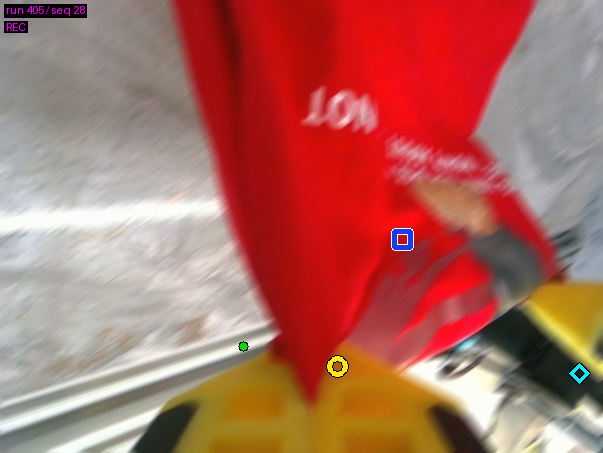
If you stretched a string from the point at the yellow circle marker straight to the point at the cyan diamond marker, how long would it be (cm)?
Approx. 37.4 cm.

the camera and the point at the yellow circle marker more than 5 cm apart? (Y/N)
Y.

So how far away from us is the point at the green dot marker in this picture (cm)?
Approx. 22.6 cm.

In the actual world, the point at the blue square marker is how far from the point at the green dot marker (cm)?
Approx. 13.3 cm.

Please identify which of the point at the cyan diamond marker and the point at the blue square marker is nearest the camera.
The point at the blue square marker.

